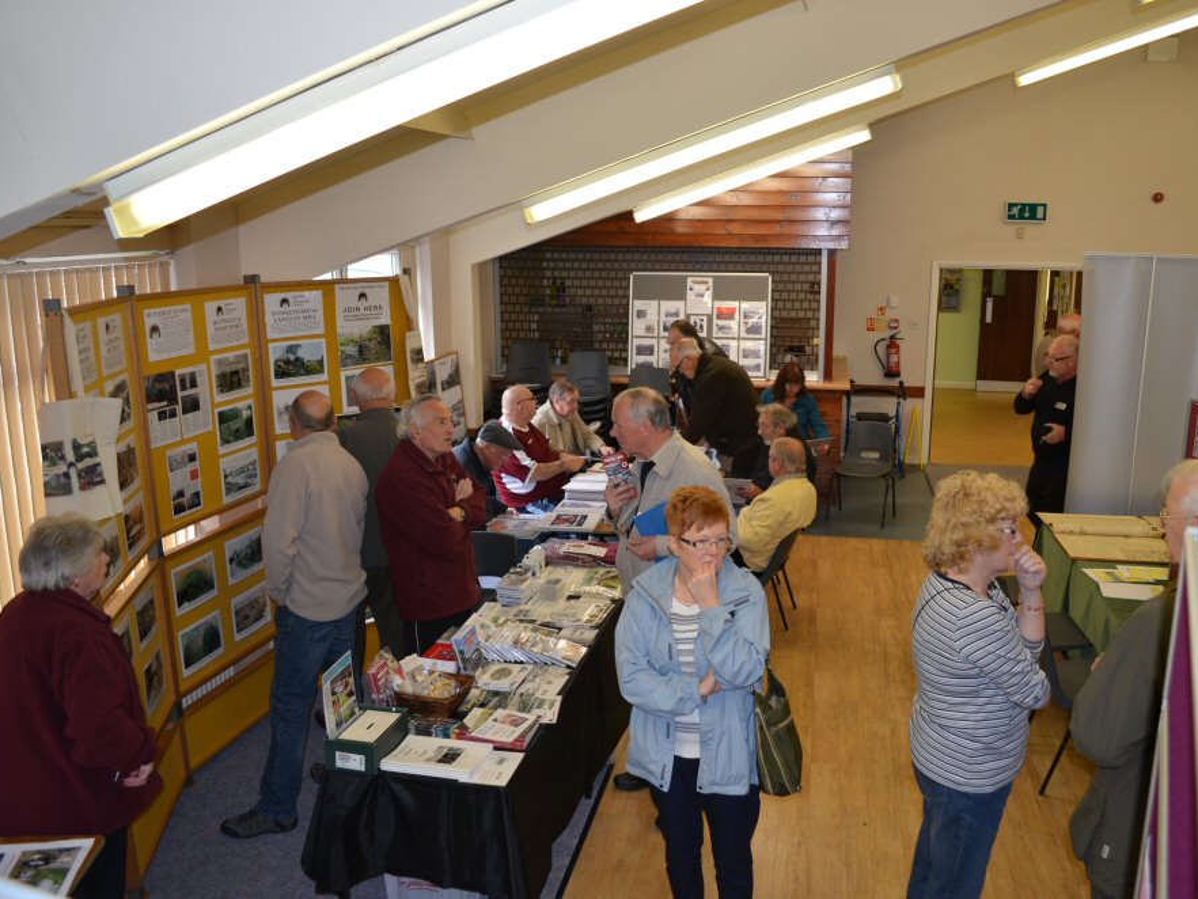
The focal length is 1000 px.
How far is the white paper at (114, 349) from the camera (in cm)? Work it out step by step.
Edge pixels: (110, 314), (115, 375)
Physical size ≈ 26.2 cm
Size in the image = √((115 - 110)² + (375 - 314)²) = 61 px
Distance from the camera = focal length × physical size / size in the image = 1000 × 26.2 / 61 = 429.5 cm
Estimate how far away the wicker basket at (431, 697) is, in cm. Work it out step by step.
Edge pixels: (394, 692), (467, 696)
Physical size ≈ 27.1 cm
Size in the image = √((467 - 394)² + (696 - 692)²) = 73 px
Distance from the camera = focal length × physical size / size in the image = 1000 × 27.1 / 73 = 371.2 cm
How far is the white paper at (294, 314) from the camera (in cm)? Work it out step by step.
Edge pixels: (264, 314), (324, 314)
Physical size ≈ 34.2 cm
Size in the image = 324 - 264 = 60 px
Distance from the camera = focal length × physical size / size in the image = 1000 × 34.2 / 60 = 570.0 cm
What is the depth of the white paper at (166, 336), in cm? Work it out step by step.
Edge pixels: (169, 305), (169, 359)
Physical size ≈ 25.7 cm
Size in the image = 359 - 305 = 54 px
Distance from the camera = focal length × physical size / size in the image = 1000 × 25.7 / 54 = 475.9 cm
